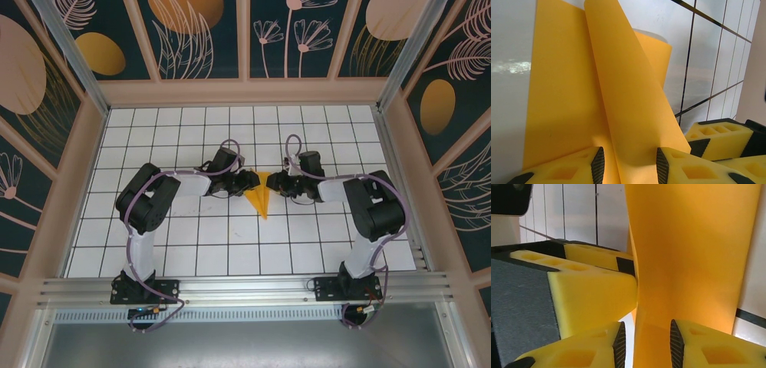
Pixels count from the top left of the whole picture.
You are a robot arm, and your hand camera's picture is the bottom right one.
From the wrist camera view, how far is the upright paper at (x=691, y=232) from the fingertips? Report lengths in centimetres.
5 centimetres

